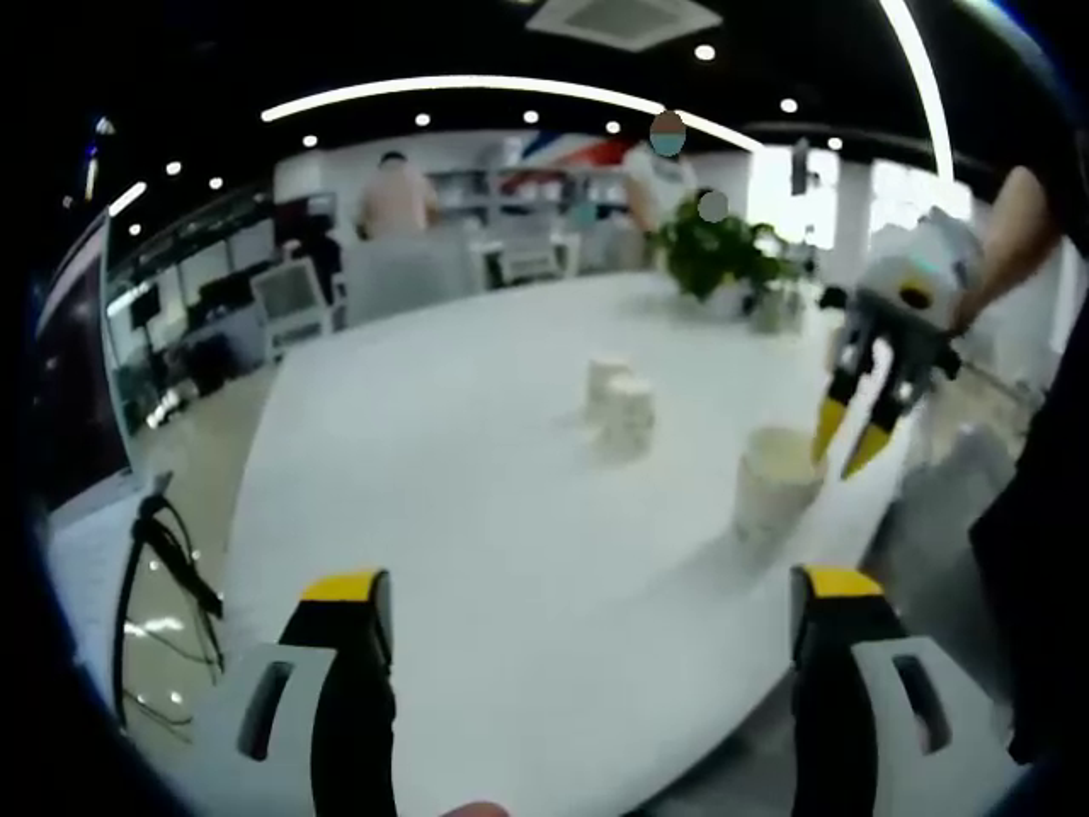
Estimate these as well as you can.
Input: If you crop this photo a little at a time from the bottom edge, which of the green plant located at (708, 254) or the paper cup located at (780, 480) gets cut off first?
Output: the paper cup
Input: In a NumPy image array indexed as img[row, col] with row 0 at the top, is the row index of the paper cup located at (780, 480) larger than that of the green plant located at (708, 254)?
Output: yes
